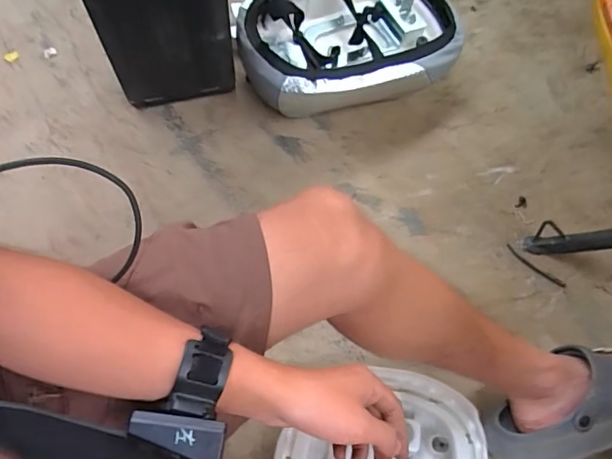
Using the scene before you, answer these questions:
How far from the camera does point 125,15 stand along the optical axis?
0.65 metres

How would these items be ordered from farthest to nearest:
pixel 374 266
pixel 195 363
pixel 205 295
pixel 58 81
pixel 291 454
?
pixel 58 81, pixel 291 454, pixel 374 266, pixel 205 295, pixel 195 363

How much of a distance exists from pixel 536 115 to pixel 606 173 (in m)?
0.15

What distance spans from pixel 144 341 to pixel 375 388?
18.9 cm

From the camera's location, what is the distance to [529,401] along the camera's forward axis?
1.979 ft

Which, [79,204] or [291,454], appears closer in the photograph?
[291,454]

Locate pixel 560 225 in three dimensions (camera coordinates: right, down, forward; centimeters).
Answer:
(40.5, -0.6, 78.7)

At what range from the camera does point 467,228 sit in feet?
2.55

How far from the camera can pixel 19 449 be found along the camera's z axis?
318mm

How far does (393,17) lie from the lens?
0.84 meters

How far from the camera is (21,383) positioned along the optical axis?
0.36 meters

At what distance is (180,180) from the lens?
80.3 cm

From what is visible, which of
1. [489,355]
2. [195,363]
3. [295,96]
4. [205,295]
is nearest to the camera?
[195,363]

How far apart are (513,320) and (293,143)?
445mm

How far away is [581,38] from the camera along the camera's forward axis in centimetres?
95.3

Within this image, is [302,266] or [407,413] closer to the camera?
[302,266]

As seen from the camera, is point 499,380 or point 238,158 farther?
point 238,158

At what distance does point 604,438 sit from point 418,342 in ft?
0.89

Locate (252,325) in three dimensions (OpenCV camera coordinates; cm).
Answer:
(-4.6, 8.3, 41.9)

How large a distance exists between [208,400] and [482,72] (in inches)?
30.60

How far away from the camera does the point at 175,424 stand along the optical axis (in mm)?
343

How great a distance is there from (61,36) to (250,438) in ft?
2.62

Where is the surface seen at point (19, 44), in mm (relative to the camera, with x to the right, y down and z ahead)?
(-517, -333, 894)
